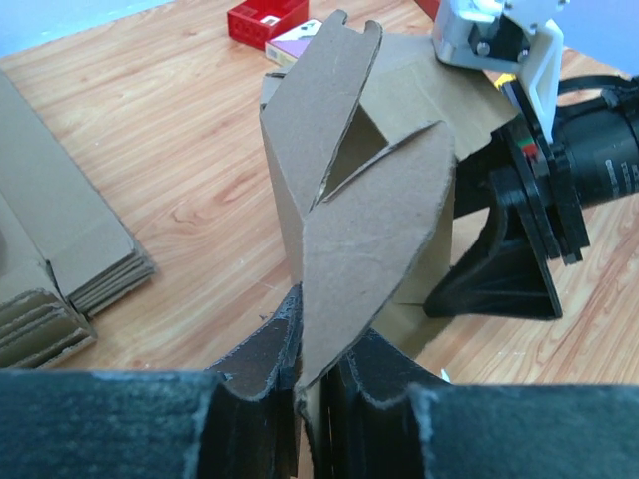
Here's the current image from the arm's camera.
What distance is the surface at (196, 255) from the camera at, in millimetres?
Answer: That's 354 millimetres.
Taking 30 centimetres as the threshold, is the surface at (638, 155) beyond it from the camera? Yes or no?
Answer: No.
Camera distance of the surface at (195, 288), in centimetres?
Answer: I'd say 33.5 centimetres.
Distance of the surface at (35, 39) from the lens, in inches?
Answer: It's about 20.5 inches away.
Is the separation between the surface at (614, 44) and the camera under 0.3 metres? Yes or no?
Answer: No.
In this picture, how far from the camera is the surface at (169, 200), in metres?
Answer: It's roughly 0.388 metres from the lens.
